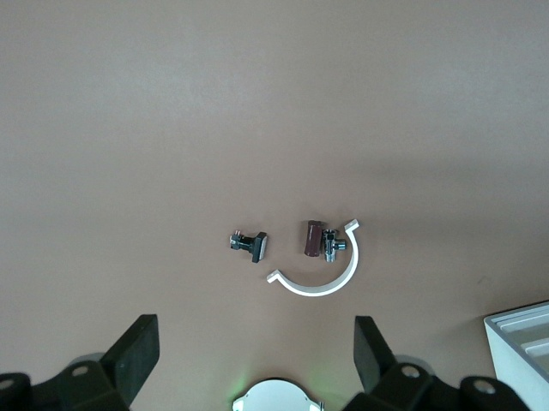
1. Give an estimate of the distance between the small black clip at pixel (x=250, y=246) and the surface at (x=268, y=92).
Options: 1.295 m | 2.836 m | 0.591 m | 0.270 m
0.270 m
2. Is the white curved strip at pixel (x=319, y=291) more distant from the camera than 1 m?
Options: No | Yes
No
3. Is it more than 0.4 m from the camera to the surface at (x=268, y=92)?
Options: No | Yes
Yes
4. What's the depth to the small black clip at pixel (x=250, y=246)?
Options: 0.117 m | 0.203 m | 0.351 m | 0.607 m
0.607 m
5. Is the surface at (x=473, y=377) or is the surface at (x=241, y=172) the farther one from the camera?
Options: the surface at (x=473, y=377) | the surface at (x=241, y=172)
the surface at (x=241, y=172)
6. How long would a straight line from the white curved strip at pixel (x=319, y=291) to the surface at (x=473, y=377) be?
Options: 0.258 m | 0.540 m
0.540 m
